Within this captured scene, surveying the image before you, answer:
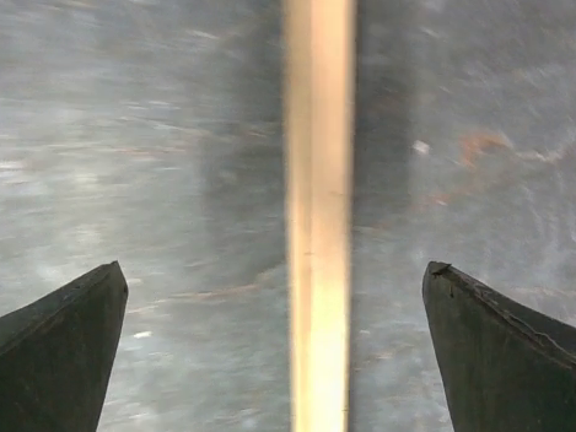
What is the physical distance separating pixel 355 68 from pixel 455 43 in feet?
0.12

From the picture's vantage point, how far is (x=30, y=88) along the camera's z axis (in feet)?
0.61

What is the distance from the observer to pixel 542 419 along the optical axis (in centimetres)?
8.4

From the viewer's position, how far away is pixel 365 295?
0.22 meters

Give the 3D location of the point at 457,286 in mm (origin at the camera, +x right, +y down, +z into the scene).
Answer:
(39, 16, 124)

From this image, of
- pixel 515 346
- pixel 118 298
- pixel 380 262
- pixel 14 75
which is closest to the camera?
pixel 515 346

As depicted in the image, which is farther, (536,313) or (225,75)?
(225,75)

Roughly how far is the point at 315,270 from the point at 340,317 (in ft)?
0.08

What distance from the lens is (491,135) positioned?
200mm

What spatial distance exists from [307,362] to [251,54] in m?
0.13

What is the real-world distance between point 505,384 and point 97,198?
0.16m

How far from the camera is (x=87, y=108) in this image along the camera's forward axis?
190mm

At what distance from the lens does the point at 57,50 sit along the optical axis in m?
0.18

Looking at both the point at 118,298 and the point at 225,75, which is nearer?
the point at 118,298

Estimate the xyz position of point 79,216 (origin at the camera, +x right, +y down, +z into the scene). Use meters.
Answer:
(-0.080, 0.000, 0.202)

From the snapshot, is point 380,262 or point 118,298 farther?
point 380,262

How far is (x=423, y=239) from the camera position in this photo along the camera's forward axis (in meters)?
0.21

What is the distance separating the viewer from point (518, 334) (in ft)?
0.30

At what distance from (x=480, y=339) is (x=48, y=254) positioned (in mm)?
165

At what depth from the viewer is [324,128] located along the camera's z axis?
0.19m

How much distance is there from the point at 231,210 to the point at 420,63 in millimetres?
88

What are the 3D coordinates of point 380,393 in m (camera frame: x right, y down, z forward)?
(0.040, 0.077, 0.232)

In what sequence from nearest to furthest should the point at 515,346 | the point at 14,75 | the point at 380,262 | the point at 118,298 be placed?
the point at 515,346 → the point at 118,298 → the point at 14,75 → the point at 380,262
